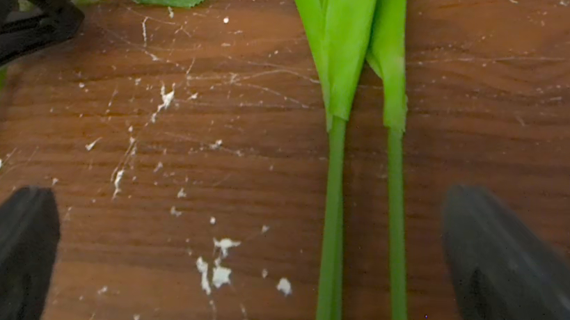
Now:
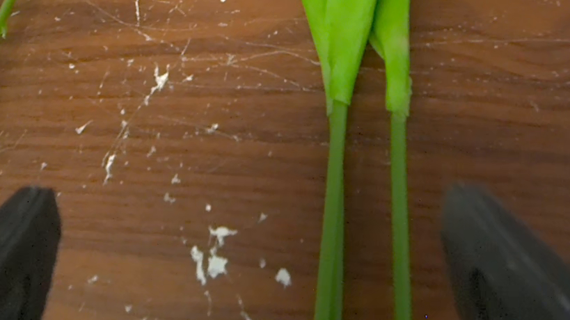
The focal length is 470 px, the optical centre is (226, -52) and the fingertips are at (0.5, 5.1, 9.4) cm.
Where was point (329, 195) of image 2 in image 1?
[330, 203]
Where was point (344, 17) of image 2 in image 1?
[341, 37]
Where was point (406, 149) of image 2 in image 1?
[402, 162]
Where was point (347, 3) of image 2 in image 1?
[345, 23]
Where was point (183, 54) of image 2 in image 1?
[188, 73]
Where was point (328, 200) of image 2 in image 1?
[328, 207]
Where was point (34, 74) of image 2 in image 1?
[46, 92]
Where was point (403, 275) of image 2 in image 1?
[399, 279]
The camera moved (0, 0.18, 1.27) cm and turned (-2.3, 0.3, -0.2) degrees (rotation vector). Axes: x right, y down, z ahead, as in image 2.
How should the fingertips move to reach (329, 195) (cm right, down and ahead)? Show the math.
Match in image 1: (330, 203)
Lens distortion: small, but non-square pixels can throw off triangulation
Depth ≈ 15.6 cm
Right of the camera ≈ 3.4 cm
Down from the camera ≈ 7.7 cm
Offset = (right, down, depth) − fingertips = (3.4, 7.7, 15.6) − (0.5, 5.1, 9.4) = (2.9, 2.6, 6.2) cm
If I closed now, would that point be between the fingertips? no
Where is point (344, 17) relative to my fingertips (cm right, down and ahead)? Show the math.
Match in image 1: (341, 37)
Lens distortion: small
With the camera's turn undone = (341, 37) rotated by (2.3, -0.3, 0.2) degrees = (337, 18)
Shift in x = 337 − 344 = -7 px, too small to triangulate
Depth ≈ 17.5 cm
Right of the camera ≈ 4.4 cm
Down from the camera ≈ 2.4 cm
Offset = (right, down, depth) − fingertips = (4.4, 2.4, 17.5) − (0.5, 5.1, 9.4) = (3.9, -2.7, 8.1) cm
If I closed now, would that point be between the fingertips? no
